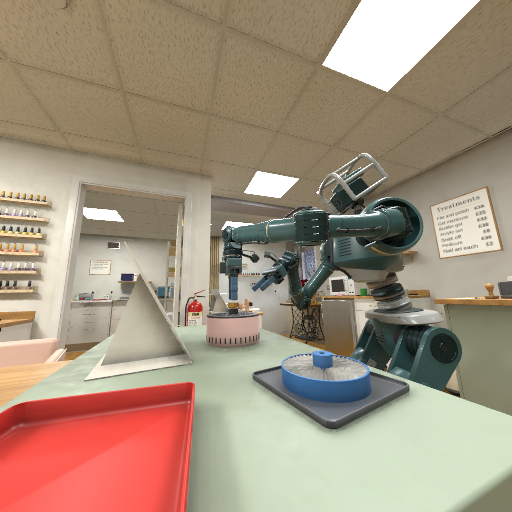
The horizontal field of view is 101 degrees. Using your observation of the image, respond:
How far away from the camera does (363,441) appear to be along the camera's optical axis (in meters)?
0.209

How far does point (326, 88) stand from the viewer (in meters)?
1.470

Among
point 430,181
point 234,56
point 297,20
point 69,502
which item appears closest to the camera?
point 69,502

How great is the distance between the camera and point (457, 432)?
21.9 centimetres

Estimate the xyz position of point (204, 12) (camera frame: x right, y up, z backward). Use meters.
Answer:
(-0.262, 1.240, -1.061)

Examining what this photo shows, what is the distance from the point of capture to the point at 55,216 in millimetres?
1870

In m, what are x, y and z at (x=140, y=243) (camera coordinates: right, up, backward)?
(-2.760, 0.299, -4.980)

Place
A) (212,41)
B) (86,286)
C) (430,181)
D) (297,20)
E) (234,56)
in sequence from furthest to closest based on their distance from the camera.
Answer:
1. (86,286)
2. (430,181)
3. (234,56)
4. (212,41)
5. (297,20)

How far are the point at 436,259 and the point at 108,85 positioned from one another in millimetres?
3388

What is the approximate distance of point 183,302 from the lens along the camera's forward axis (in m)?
2.125

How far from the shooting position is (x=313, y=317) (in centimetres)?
387.6

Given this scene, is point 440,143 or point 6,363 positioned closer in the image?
point 6,363

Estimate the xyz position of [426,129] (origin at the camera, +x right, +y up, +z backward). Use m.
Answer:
(1.525, 1.132, -1.864)

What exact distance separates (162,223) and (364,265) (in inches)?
160.09

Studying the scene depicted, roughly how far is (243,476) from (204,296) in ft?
6.594

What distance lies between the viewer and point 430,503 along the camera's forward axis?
0.147 meters

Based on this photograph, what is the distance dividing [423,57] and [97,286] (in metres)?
5.828

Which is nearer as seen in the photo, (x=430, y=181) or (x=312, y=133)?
(x=312, y=133)

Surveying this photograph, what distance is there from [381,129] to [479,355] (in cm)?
181.4

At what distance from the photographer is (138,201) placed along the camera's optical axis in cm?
313.1

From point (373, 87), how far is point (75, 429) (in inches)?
83.32

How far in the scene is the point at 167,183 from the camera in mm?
2294

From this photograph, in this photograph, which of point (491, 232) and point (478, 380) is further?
point (491, 232)
